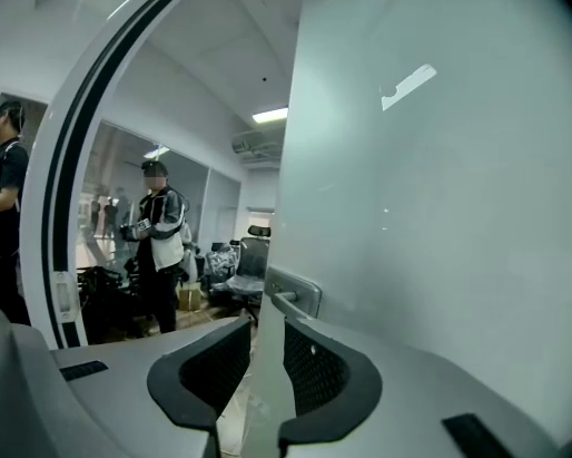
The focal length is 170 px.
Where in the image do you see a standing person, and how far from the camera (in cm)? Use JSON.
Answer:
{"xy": [156, 244], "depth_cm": 99.8}

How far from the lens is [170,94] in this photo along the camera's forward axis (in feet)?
7.356

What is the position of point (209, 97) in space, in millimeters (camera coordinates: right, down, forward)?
(-1582, -2954, 2953)

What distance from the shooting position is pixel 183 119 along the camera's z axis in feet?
8.681

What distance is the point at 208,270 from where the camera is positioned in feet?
7.610

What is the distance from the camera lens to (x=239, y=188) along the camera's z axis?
4.480m

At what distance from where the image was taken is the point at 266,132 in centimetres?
365.2

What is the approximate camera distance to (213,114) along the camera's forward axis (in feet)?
10.404

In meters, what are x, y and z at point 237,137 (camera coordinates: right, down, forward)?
(-1.167, -2.331, 3.854)

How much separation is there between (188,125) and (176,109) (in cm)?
40.5

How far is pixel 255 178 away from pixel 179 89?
2883 millimetres

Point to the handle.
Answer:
(291,298)

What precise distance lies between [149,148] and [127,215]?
1297 mm

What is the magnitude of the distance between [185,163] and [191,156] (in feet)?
0.677

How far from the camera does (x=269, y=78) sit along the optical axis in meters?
2.404

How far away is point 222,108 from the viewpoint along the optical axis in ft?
10.898
